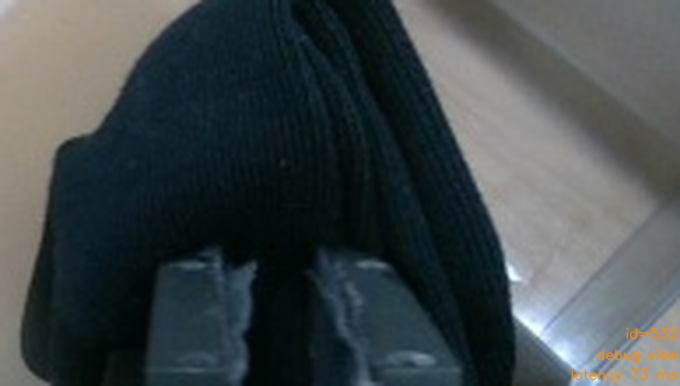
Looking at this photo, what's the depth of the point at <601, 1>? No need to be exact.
6 inches
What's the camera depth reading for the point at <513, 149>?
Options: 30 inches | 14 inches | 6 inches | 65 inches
6 inches
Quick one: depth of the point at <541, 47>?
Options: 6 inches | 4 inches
6 inches
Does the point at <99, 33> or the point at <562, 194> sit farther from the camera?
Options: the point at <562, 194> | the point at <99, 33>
the point at <562, 194>
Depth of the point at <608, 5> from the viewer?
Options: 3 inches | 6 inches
6 inches
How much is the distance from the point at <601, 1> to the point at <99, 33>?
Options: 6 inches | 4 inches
4 inches
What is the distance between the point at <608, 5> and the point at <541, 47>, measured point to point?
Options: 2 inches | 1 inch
1 inch
